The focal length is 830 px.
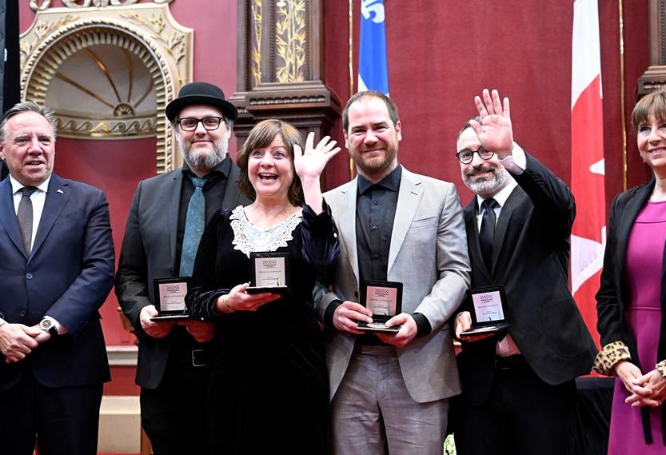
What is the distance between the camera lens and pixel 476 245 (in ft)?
8.65

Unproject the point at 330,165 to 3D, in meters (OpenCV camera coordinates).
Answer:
(-0.01, -0.39, 5.25)

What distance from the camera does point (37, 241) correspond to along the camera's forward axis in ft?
9.20

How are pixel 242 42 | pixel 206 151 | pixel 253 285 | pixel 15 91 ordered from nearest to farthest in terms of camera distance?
pixel 253 285 → pixel 206 151 → pixel 15 91 → pixel 242 42

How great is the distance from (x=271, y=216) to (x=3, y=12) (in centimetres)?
223

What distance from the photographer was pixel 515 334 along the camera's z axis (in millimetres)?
2471

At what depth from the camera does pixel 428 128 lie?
206 inches

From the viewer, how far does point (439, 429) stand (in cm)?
247

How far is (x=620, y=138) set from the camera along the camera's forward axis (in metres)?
4.94

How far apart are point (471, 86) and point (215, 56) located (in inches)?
69.6

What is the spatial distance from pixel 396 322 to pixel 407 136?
3.04 metres

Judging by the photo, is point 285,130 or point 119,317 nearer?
point 285,130

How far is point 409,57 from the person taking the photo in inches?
208

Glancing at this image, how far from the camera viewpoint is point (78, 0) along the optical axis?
5.89m

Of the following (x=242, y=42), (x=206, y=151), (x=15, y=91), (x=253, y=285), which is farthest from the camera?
(x=242, y=42)

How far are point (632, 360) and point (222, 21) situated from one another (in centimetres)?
414

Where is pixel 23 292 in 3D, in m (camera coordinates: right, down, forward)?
(-1.01, 0.21, 2.75)

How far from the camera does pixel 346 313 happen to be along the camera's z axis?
2.41m

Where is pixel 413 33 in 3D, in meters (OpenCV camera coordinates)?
(0.51, -1.23, 5.29)

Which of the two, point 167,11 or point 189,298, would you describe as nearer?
point 189,298

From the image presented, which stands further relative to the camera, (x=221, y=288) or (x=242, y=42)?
(x=242, y=42)

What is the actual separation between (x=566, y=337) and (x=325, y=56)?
3.18 m

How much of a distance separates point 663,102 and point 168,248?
162cm
